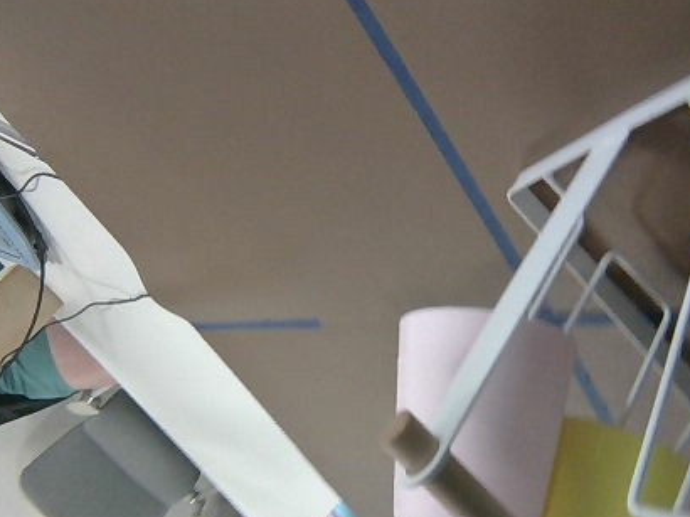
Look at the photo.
**Question:** Along the viewing direction, how far away is the spot at column 56, row 271? [mm] Digits only.
**Answer:** 1186

**Question:** Along the viewing direction, how far away is the spot at column 132, row 211? [mm] Digits only.
**Answer:** 638

**Question:** Along the viewing direction, how far away is the spot at column 21, row 297? [mm] Digits only.
**Answer:** 1224

**Question:** Along the viewing direction, how far away is the spot at column 684, row 374? [mm] Digits only.
**Answer:** 396

**Question:** Along the viewing direction, how far away is the spot at column 529, row 152? [mm] Digits only.
**Answer:** 362

